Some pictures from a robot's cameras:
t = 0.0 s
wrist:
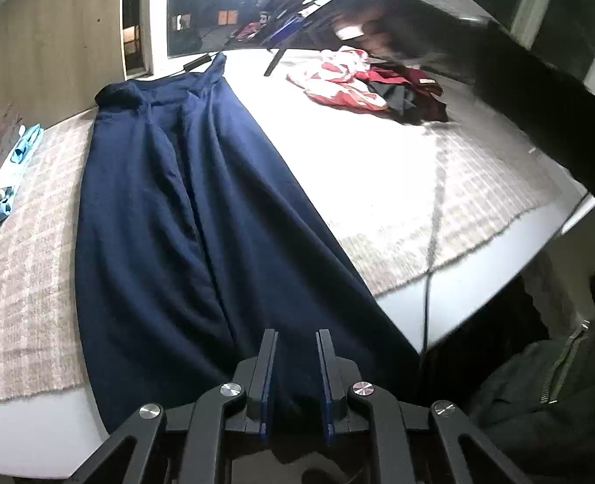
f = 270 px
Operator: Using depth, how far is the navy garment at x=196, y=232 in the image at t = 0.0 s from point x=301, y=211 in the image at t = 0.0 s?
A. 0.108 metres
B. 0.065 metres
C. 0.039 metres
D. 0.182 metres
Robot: A
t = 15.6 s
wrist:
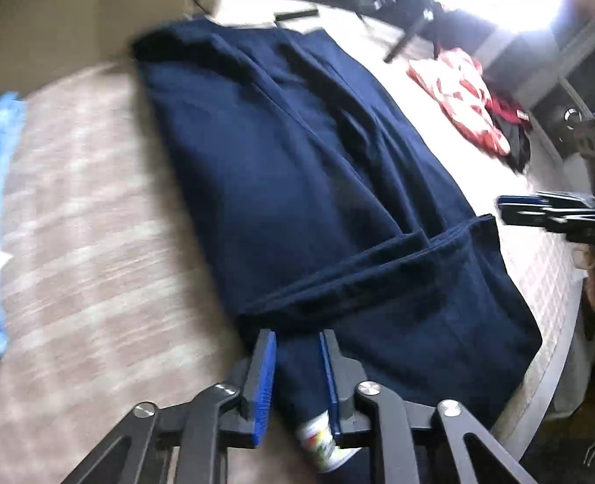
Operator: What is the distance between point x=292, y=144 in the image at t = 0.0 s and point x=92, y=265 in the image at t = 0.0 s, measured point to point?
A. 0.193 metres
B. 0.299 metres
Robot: B
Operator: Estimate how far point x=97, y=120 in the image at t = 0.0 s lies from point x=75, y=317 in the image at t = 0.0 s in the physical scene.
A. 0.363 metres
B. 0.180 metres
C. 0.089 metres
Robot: A
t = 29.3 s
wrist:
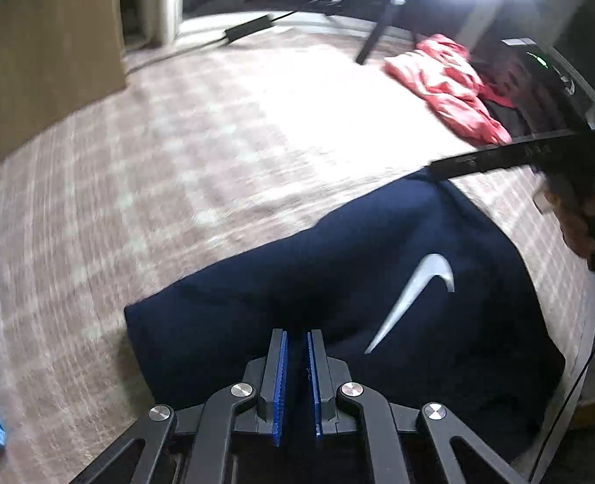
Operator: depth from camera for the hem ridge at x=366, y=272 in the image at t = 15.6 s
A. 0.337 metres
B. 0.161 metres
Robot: B
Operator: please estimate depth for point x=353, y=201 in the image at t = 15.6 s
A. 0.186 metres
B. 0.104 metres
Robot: A
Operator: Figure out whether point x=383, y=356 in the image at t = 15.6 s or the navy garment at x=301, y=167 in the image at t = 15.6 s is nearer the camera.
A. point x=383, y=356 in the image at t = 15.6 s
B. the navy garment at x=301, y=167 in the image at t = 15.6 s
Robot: A
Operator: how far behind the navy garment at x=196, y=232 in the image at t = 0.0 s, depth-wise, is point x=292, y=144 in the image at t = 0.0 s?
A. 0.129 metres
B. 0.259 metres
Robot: A
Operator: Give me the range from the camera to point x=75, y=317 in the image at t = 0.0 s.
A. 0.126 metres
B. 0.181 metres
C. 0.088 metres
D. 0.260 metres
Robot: B
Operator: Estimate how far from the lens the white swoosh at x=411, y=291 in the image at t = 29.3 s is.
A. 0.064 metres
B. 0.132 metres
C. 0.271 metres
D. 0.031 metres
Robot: B
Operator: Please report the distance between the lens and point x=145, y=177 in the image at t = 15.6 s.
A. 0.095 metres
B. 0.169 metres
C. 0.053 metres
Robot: B
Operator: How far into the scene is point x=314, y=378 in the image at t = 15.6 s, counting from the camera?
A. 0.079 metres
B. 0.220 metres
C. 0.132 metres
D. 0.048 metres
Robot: C
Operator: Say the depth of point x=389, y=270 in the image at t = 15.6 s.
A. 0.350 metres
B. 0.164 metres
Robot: B
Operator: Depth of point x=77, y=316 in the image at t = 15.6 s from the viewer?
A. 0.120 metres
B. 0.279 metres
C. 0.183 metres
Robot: A
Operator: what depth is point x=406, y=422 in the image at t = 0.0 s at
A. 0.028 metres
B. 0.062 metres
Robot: B
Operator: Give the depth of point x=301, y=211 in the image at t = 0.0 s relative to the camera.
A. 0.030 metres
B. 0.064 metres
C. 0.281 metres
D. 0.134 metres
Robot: C
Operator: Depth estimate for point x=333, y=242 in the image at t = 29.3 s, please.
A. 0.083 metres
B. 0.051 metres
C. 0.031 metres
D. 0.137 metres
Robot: D
